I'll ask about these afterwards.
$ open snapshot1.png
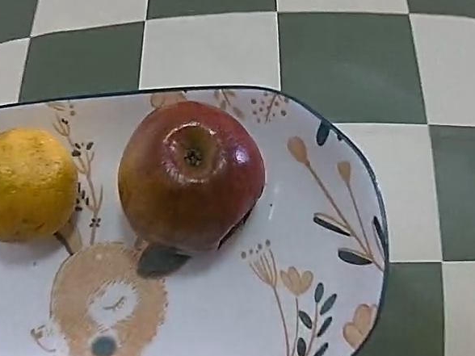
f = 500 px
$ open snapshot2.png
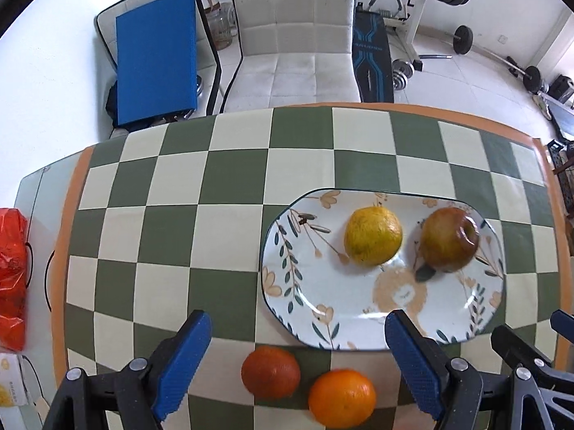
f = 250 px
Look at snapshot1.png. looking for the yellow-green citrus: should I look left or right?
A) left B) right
A
